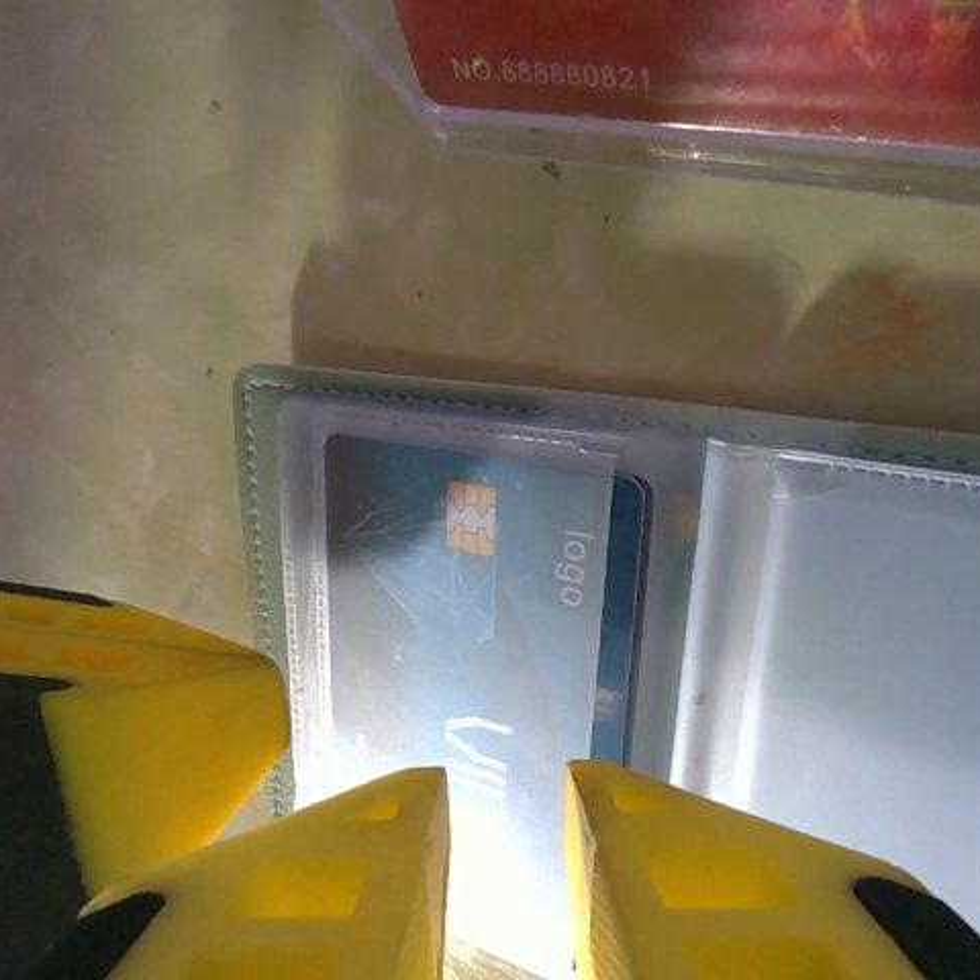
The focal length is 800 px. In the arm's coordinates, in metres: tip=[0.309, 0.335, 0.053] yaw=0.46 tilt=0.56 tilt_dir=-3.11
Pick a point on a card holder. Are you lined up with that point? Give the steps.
Card holder: pixel (860, 633)
Going straight down, the gripper lands at: (604, 698)
Error right in the image ≈ 0.033 m
Error up in the image ≈ 0.016 m
Image right, in the arm's axes = (cos(yaw), sin(yaw)) = (cos(0.46), sin(0.46)) = (0.896, 0.444)
Image up, in the arm's axes = (-sin(yaw), cos(yaw)) = (-0.444, 0.896)
Move = error right × image right + error up × image up = 0.033 × (0.896, 0.444) + 0.016 × (-0.444, 0.896) = (0.022, 0.029) m
New position = tip + move = (0.309, 0.335) + (0.022, 0.029) = (0.331, 0.364) m
Distance to move = √(0.022² + 0.029²) = 0.036 m
Lined up (within 0.02 m)? 0.036 ≥ 0.02, so no
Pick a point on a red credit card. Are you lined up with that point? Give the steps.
Red credit card: pixel (968, 72)
Going straight down, the gripper lands at: (604, 698)
Error right in the image ≈ 0.041 m
Error up in the image ≈ 0.078 m
Image right, in the arm's axes = (cos(yaw), sin(yaw)) = (cos(0.46), sin(0.46)) = (0.896, 0.444)
Image up, in the arm's axes = (-sin(yaw), cos(yaw)) = (-0.444, 0.896)
Move = error right × image right + error up × image up = 0.041 × (0.896, 0.444) + 0.078 × (-0.444, 0.896) = (0.002, 0.088) m
New position = tip + move = (0.309, 0.335) + (0.002, 0.088) = (0.311, 0.423) m
Distance to move = √(0.002² + 0.088²) = 0.088 m
Lined up (within 0.02 m)? 0.088 ≥ 0.02, so no
